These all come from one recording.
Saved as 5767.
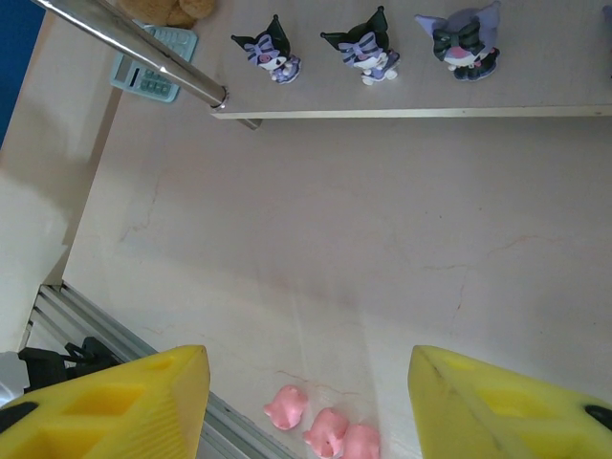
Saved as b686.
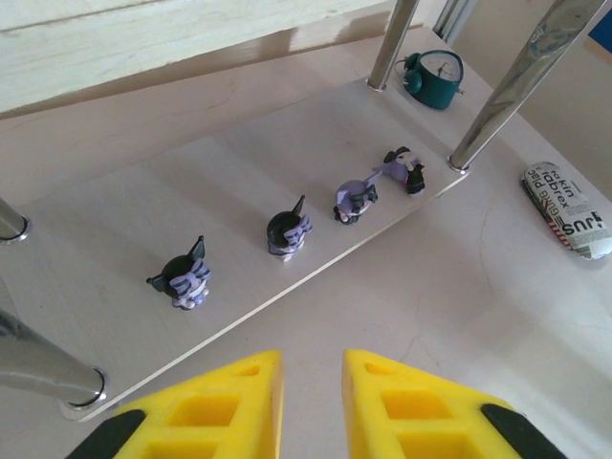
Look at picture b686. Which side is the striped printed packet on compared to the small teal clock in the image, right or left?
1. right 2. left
1
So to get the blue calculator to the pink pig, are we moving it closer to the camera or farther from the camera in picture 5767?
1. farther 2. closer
2
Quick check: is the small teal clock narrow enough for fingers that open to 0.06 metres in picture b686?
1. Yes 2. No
2
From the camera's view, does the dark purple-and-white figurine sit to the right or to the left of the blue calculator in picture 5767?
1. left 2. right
2
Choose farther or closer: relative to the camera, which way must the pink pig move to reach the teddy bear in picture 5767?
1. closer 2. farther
2
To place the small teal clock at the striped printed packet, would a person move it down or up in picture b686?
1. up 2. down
2
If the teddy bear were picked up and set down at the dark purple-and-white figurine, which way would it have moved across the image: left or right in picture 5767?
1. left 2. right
2
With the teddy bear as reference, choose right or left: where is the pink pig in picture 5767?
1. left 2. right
2
